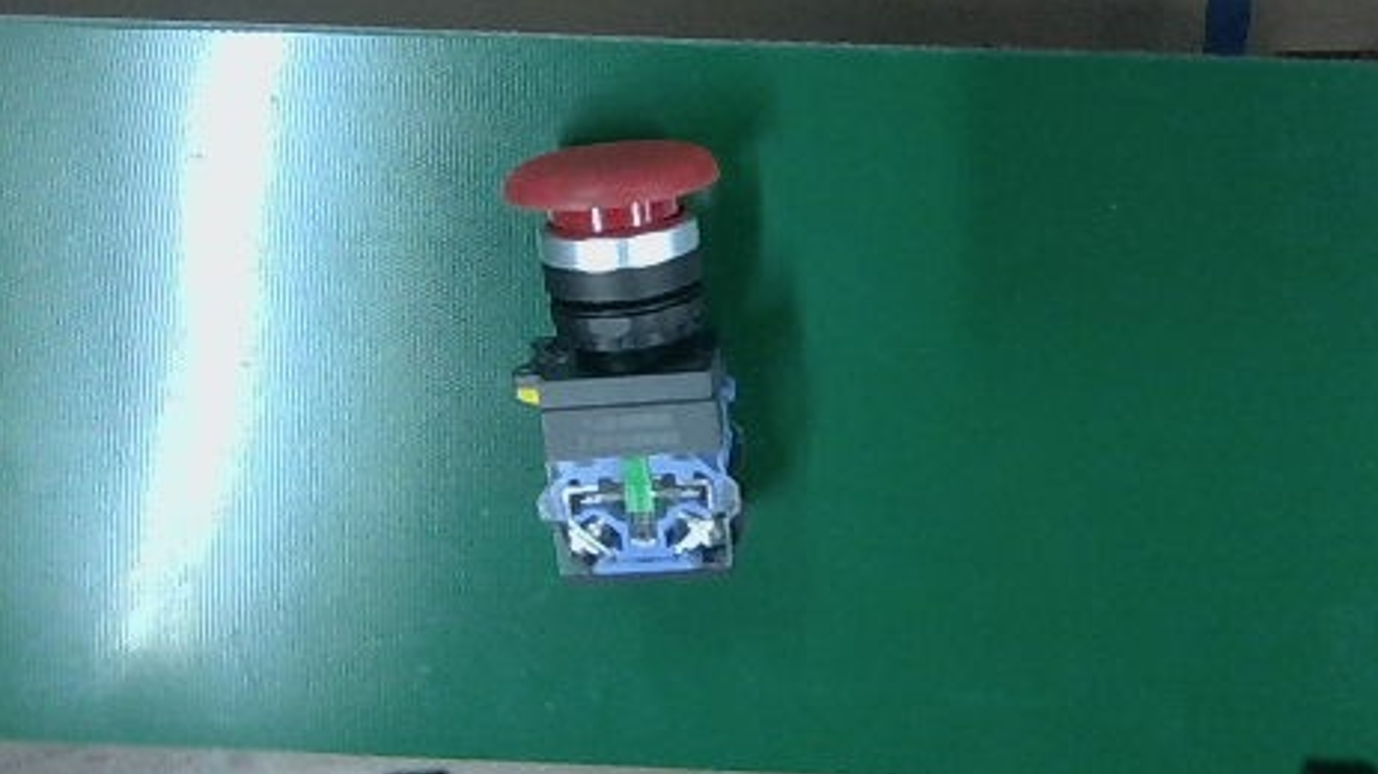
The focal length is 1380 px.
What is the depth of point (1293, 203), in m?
0.269
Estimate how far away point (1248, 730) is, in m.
0.285
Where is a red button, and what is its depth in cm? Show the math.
Location: (611, 189)
Edge pixels: (504, 187), (700, 187)
Span in pixels = 700 − 504 = 196 px
True span ≈ 3.5 cm
Depth = focal length × true span / span in pixels = 1380 × 3.5 / 196 = 24.6 cm
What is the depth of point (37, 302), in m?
0.275
